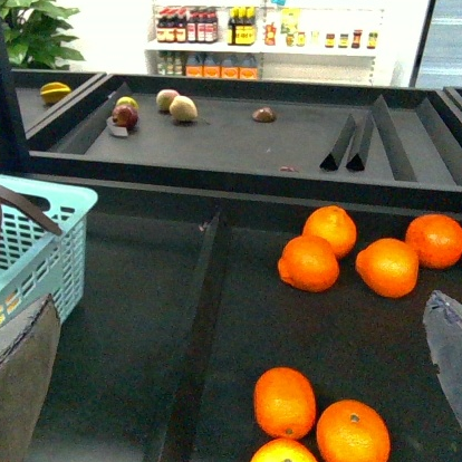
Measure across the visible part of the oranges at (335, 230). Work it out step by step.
Physical size ≈ 8.8 cm
Edge pixels: (311, 214), (355, 243)
Size in pixels = √((355 - 311)² + (243 - 214)²) = 53 px
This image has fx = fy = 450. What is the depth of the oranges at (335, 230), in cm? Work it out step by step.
Depth = focal length · physical size / size in pixels = 450 · 8.8 / 53 = 74.7 cm
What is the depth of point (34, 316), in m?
0.089
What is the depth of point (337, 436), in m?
0.455
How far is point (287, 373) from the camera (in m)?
0.531
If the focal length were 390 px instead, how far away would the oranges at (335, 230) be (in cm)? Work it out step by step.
Depth = focal length · physical size / size in pixels = 390 · 8.8 / 53 = 64.8 cm
